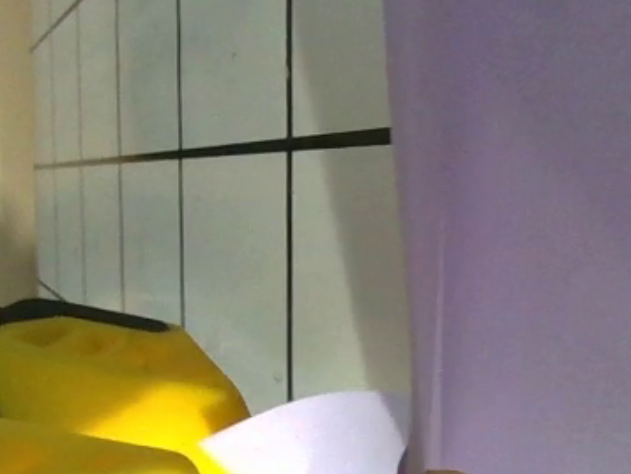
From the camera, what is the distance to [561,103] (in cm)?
11.4

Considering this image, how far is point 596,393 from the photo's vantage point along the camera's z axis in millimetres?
109

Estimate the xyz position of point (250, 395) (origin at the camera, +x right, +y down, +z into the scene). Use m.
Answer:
(-0.022, 0.054, 0.239)

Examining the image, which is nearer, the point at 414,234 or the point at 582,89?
the point at 582,89

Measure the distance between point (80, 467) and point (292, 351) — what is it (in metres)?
0.105

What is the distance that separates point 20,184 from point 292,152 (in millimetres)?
578

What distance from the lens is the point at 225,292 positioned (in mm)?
256

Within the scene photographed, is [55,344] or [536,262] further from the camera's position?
[55,344]

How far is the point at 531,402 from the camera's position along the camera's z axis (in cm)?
12.2

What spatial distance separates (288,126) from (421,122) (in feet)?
0.217

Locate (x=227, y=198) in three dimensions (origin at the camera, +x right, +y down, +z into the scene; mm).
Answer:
(-30, -13, 251)

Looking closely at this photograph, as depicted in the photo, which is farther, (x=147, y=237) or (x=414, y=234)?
(x=147, y=237)

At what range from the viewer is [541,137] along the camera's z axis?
0.118 m

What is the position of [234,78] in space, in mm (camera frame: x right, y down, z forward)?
(-27, -53, 242)

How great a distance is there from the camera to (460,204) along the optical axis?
13.8cm

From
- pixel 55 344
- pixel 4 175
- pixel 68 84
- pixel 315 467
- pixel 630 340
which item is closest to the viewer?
pixel 630 340

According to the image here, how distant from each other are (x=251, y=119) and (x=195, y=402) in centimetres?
11.5

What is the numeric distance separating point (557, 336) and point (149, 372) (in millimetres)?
80

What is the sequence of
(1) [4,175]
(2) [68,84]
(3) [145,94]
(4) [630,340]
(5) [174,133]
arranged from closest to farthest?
(4) [630,340], (5) [174,133], (3) [145,94], (2) [68,84], (1) [4,175]

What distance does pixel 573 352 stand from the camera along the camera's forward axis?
0.113 m

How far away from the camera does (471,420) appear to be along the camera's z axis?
5.37 inches

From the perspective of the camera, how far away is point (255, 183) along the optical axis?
0.229m

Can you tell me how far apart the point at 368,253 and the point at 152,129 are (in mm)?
186
